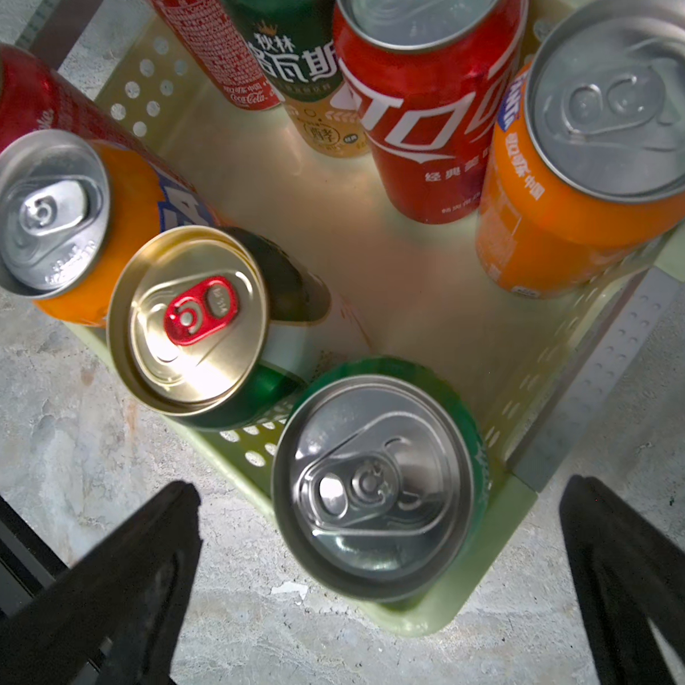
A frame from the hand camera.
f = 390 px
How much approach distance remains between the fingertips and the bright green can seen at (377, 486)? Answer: 0.5 in.
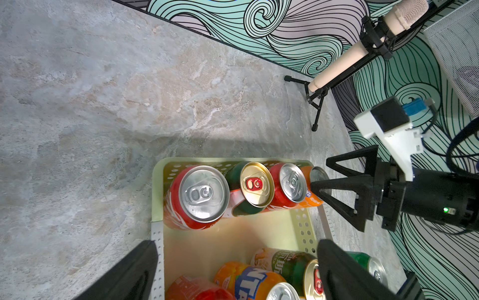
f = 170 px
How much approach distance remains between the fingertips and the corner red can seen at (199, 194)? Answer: 2.8 in.
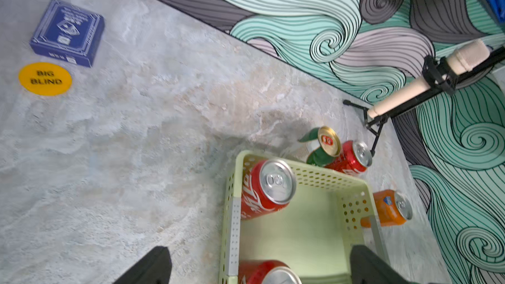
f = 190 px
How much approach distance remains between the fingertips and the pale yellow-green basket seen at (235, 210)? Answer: 4.3 in.
